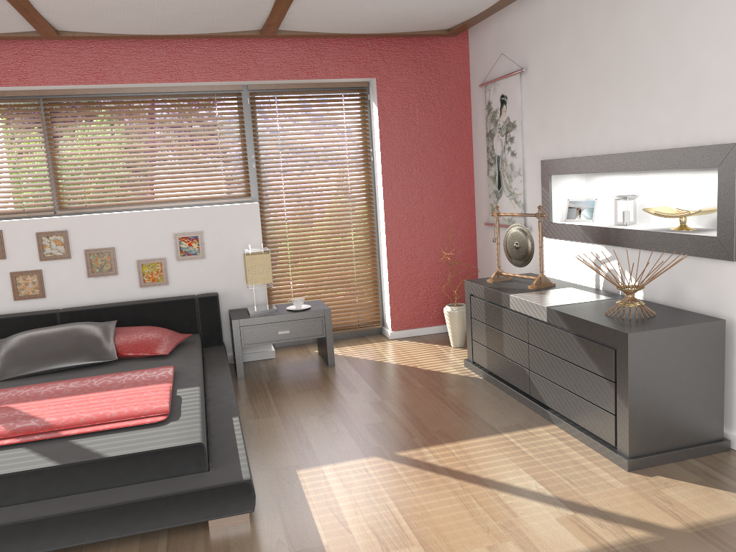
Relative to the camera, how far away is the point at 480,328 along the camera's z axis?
4.13 m

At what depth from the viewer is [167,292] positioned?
4687 millimetres

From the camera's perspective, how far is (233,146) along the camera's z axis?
16.2 feet

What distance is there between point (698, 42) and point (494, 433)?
2074 mm

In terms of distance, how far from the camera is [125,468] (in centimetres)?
251

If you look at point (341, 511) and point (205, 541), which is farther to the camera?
point (341, 511)

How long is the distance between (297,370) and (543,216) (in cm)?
201

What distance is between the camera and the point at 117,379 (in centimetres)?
342

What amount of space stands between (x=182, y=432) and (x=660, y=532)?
1901mm

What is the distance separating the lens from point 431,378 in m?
4.20

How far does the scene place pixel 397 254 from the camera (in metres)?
5.22

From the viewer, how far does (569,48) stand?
383 centimetres

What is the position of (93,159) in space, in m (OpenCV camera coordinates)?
(-2.05, -0.87, 4.75)

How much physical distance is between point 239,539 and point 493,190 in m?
3.36

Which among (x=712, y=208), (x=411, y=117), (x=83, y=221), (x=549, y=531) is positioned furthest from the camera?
(x=411, y=117)

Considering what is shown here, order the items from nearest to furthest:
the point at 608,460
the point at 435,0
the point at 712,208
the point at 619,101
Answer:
the point at 608,460, the point at 712,208, the point at 619,101, the point at 435,0

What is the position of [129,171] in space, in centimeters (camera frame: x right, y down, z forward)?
(-178, -78, 476)

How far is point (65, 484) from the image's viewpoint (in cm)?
246

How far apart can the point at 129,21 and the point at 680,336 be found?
3418mm

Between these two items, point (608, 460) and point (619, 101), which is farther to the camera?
point (619, 101)

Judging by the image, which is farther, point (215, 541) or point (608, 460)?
point (608, 460)

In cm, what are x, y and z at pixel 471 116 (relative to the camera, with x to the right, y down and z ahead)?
(85, -131, 524)

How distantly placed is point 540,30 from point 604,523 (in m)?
3.06
